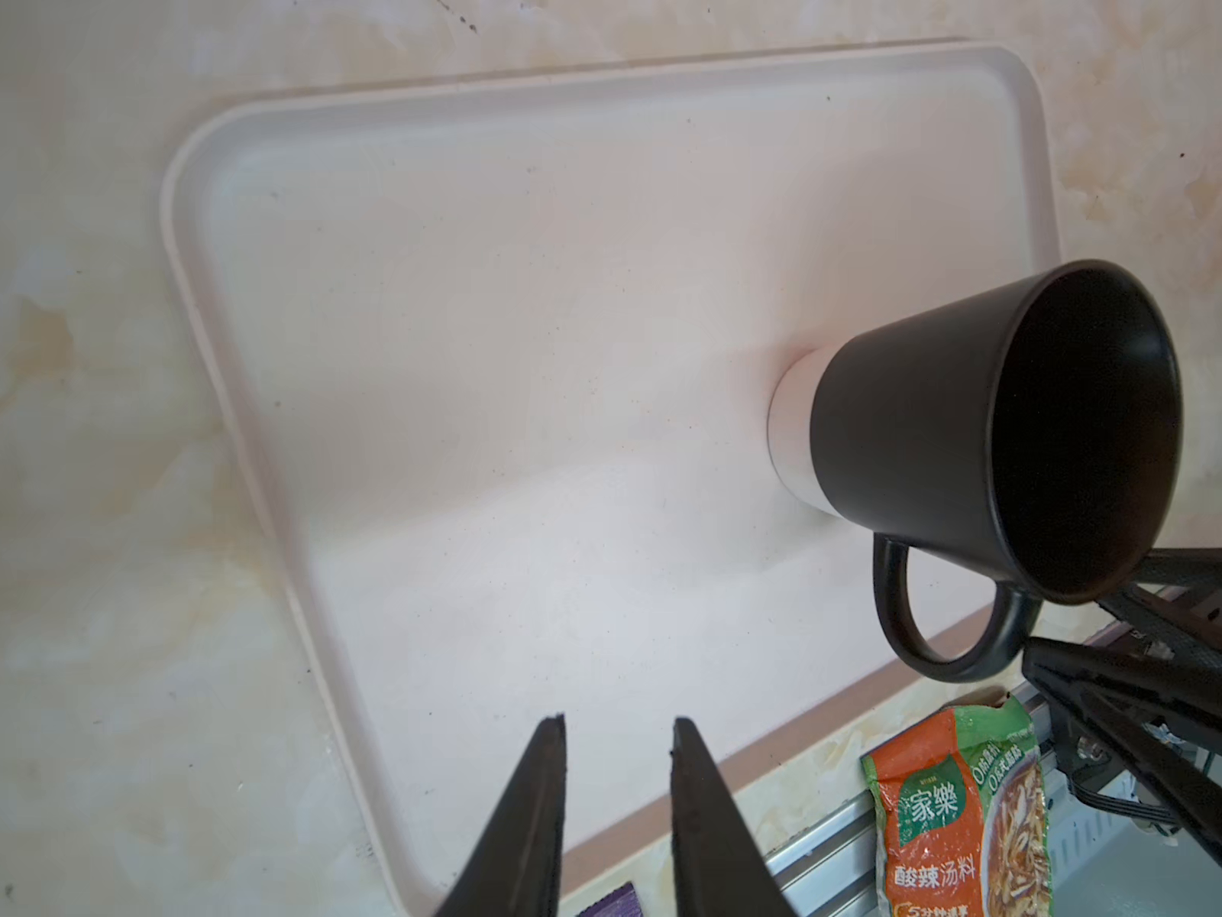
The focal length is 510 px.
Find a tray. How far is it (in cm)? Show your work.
Location: (513, 284)
Edge pixels: (566, 73), (794, 717)
Size in the image = sqrt((794 - 566)^2 + (717 - 73)^2) = 683 px
Real size ≈ 26.7 cm
Depth = focal length * real size / size in the image = 510 * 26.7 / 683 = 19.9 cm
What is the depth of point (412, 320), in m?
0.174
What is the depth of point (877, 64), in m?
0.235
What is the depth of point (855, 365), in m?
0.178
